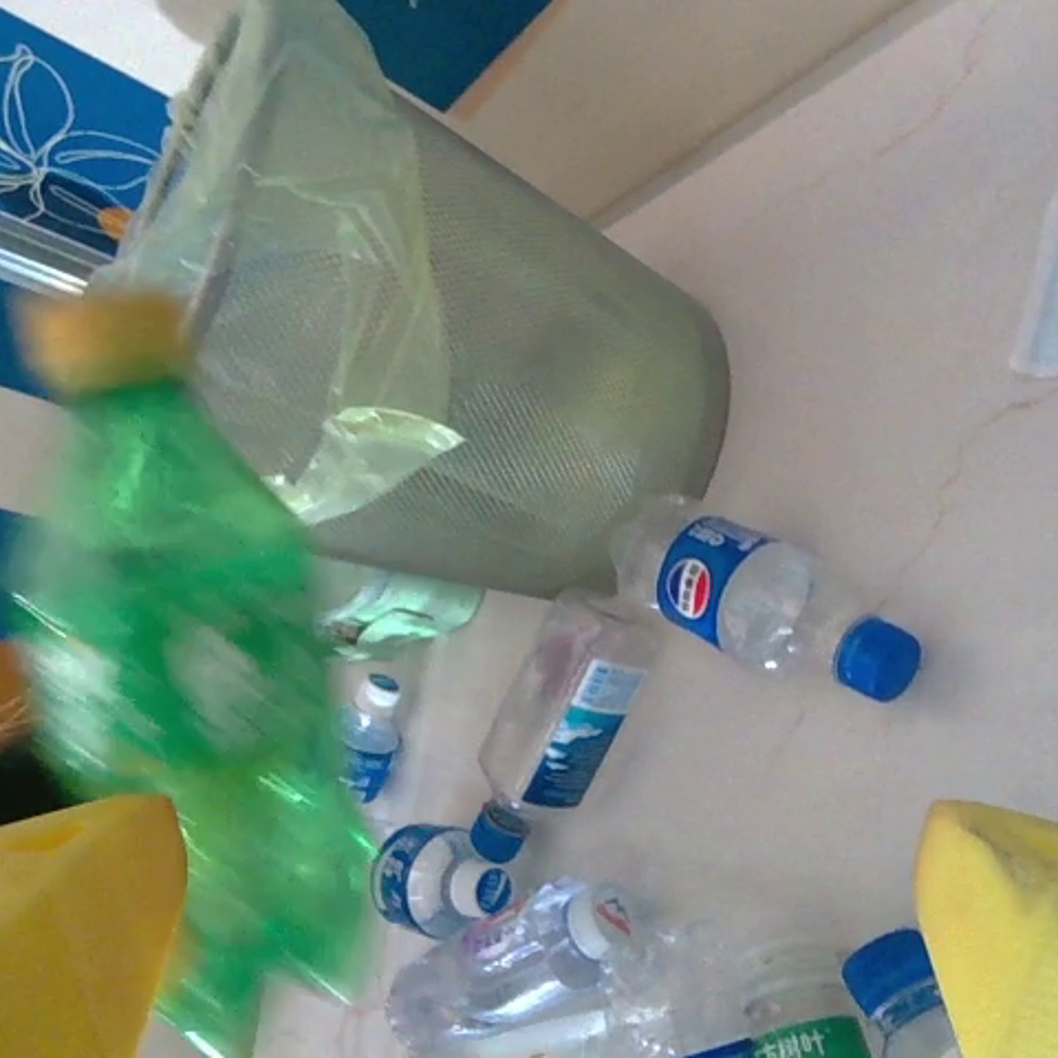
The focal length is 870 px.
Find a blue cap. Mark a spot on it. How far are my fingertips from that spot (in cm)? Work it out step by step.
Where the fingertips would meet: at (550, 838), depth ≈ 9.4 cm
Blue cap: at (878, 655), depth ≈ 32.6 cm
Ahead = object depth - fingertip depth = 32.6 - 9.4 = 23.2 cm
Right of the fingertips ≈ 12.7 cm
Down from the fingertips ≈ 1.4 cm
Straight-line distance = √(ahead² + right² + down²) = √(23.2² + 12.7² + 1.4²) = 26.5 cm
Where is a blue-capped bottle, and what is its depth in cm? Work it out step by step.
Location: (565, 710)
Edge pixels: (504, 703), (606, 756)
Apparent size = √((606 - 504)² + (756 - 703)²) = 115 px
Real size ≈ 6.2 cm
Distance = focal length · real size / apparent size = 870 · 6.2 / 115 = 46.9 cm
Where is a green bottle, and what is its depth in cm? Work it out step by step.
Location: (162, 567)
Edge pixels: (37, 701), (319, 641)
Apparent size = √((319 - 37)² + (701 - 641)²) = 288 px
Real size ≈ 5.6 cm
Distance = focal length · real size / apparent size = 870 · 5.6 / 288 = 16.9 cm
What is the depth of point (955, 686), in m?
0.34
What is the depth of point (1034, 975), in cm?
7.3
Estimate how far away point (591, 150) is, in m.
0.61
